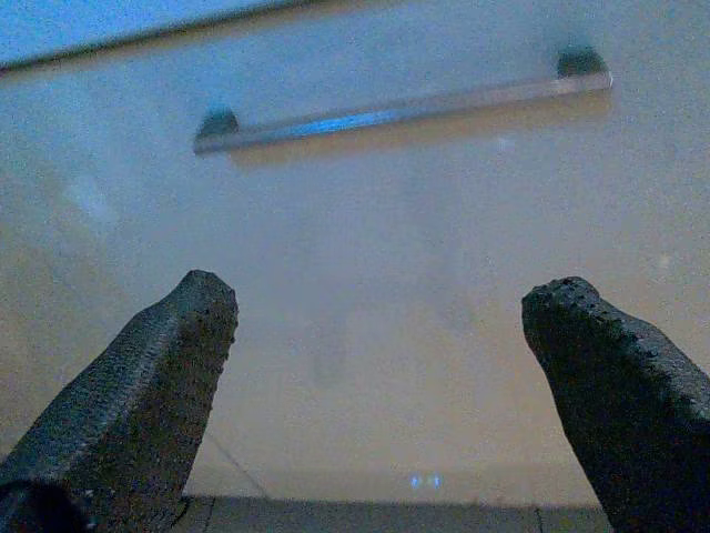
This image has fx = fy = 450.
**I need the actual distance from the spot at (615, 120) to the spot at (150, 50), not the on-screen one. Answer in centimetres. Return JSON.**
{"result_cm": 21}

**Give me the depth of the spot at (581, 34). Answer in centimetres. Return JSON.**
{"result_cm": 18}

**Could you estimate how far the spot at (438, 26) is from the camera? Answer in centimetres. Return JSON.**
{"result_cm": 18}

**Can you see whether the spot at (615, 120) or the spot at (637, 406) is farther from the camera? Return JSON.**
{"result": "spot at (615, 120)"}

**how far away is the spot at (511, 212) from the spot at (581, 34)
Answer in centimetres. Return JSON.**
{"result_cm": 9}

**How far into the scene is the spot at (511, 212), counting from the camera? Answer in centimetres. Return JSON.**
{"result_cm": 25}

